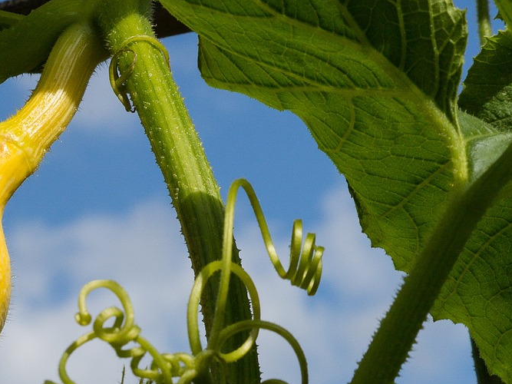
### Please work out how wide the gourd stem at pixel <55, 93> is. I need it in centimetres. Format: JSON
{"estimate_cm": 0.9}

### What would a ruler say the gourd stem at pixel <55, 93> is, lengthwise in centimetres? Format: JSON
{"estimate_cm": 3.7}

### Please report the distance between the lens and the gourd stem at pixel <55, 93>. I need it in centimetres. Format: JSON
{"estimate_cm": 35.8}

